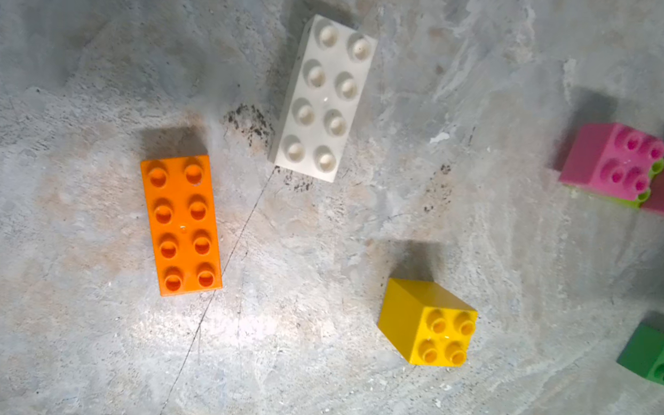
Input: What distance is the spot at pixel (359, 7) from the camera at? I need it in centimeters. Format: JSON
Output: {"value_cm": 19.4}
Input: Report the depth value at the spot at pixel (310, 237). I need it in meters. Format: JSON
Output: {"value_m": 0.209}
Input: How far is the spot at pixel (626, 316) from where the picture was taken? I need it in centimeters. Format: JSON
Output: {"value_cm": 30.2}
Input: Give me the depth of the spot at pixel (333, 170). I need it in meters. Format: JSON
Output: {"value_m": 0.182}
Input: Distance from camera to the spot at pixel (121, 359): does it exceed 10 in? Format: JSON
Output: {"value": false}
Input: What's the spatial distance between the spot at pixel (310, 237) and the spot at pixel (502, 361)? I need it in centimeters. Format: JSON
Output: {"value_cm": 16.9}
